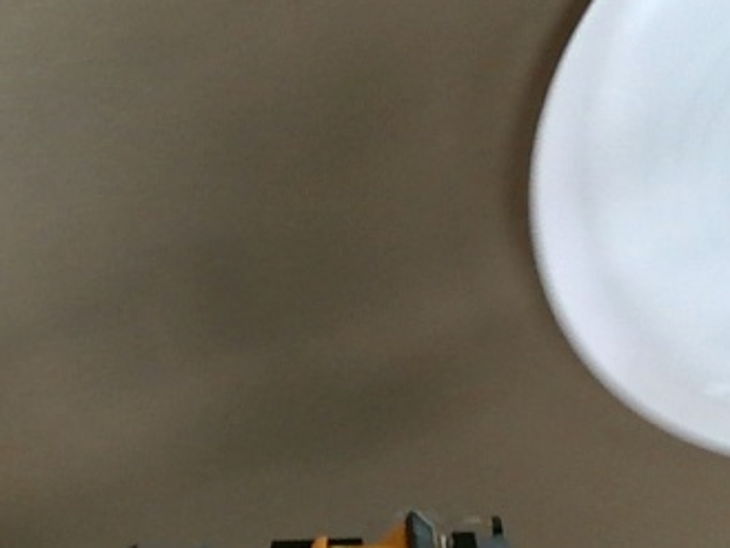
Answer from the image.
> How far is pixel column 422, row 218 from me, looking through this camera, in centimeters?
25.9 centimeters
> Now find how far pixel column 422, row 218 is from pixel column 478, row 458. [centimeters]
9.1 centimeters
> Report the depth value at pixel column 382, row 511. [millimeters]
310 millimeters
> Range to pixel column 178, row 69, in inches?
9.7 inches
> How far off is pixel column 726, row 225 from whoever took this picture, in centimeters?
24.5 centimeters
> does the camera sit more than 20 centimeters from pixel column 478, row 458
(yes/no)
yes
